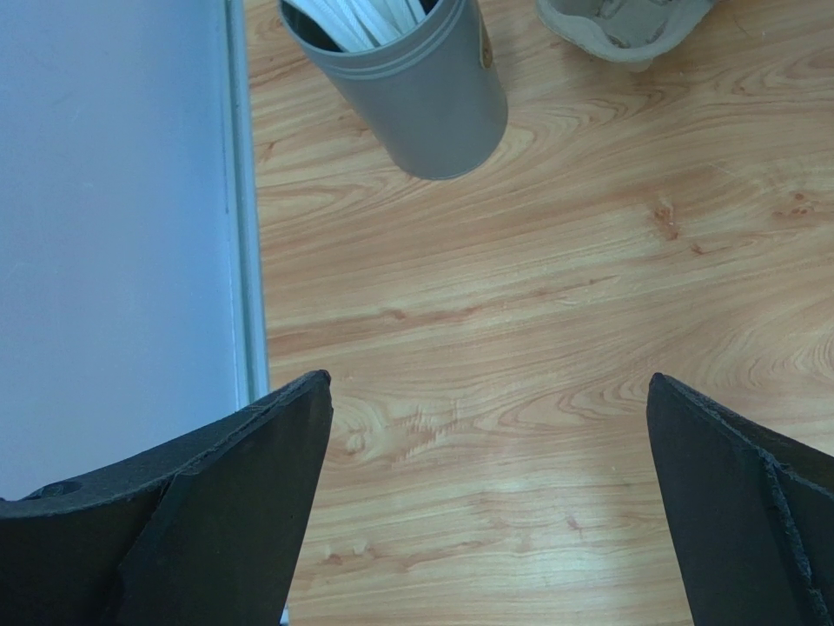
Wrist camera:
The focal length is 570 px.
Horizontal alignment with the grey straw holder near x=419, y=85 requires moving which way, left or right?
Left.
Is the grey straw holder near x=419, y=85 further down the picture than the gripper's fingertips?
No.
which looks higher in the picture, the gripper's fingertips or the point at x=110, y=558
The gripper's fingertips.
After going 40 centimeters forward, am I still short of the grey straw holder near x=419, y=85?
No.
